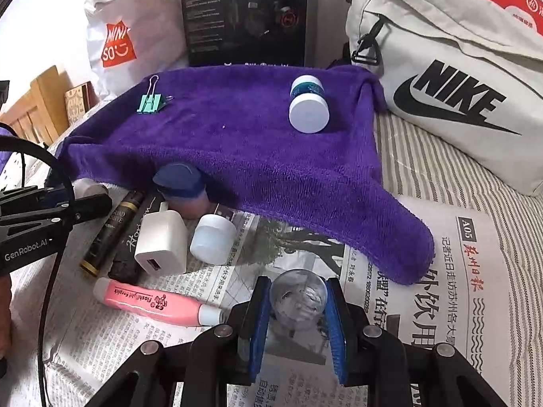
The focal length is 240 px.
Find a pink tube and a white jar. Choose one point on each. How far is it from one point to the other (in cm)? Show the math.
Pink tube: at (157, 302), depth ≈ 10.7 cm
White jar: at (212, 238), depth ≈ 12.4 cm
Difference in the image plane ≈ 4.3 cm
Depth difference = 12.4 − 10.7 = 1.7 cm
Distance = √(difference in the image plane² + depth difference²) = √(4.3² + 1.7²) = 4.6 cm
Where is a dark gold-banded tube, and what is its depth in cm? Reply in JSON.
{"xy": [110, 230], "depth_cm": 13.6}
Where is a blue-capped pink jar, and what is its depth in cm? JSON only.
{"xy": [181, 191], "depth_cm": 13.2}
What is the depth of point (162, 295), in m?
0.110
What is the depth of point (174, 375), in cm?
6.0
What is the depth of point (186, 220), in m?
0.154
